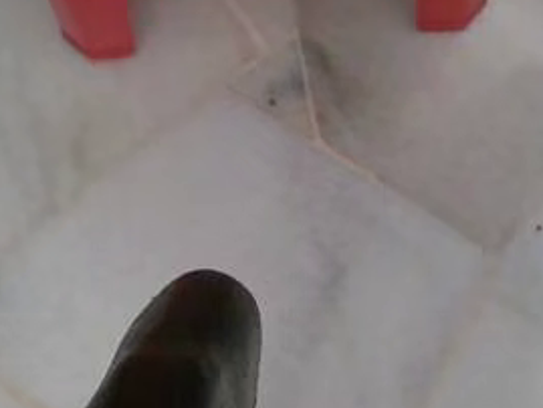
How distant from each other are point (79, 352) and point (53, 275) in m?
0.064

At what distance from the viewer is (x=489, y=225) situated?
2.109ft

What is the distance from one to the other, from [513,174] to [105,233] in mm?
328

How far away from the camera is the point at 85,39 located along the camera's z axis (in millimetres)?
658

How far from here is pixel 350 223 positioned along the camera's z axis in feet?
2.133

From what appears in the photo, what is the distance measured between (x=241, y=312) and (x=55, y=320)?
0.582m

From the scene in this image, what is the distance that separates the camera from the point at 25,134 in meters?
0.683

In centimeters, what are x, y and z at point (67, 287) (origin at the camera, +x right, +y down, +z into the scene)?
(-15.9, 6.7, 65.6)

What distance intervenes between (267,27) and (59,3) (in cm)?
16.4

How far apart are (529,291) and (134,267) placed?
0.313m

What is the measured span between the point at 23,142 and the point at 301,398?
301 mm

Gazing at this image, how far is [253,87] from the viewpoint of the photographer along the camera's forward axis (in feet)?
2.222

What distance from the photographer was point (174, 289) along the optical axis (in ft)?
0.328

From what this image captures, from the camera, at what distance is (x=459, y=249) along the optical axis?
640 mm

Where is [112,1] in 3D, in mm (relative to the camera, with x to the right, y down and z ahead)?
(-111, -141, 606)

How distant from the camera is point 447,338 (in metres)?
0.627

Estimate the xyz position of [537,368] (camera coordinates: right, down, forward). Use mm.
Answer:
(208, 129, 617)

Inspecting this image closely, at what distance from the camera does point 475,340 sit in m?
0.625
